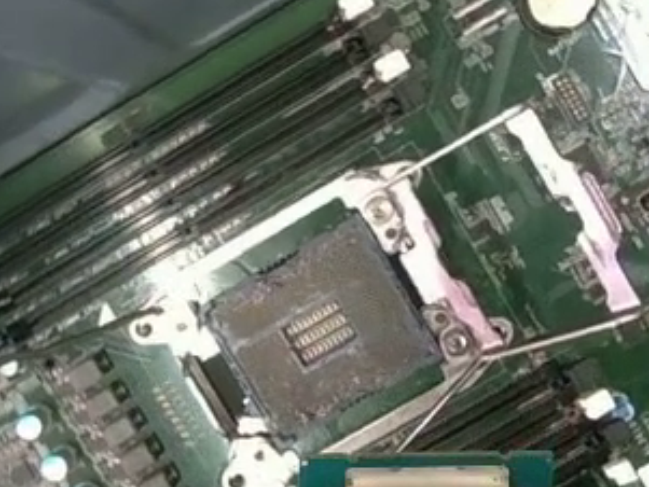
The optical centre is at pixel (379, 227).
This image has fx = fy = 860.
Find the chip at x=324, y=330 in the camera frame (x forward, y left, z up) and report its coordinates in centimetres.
[26.3, 1.7, -3.2]
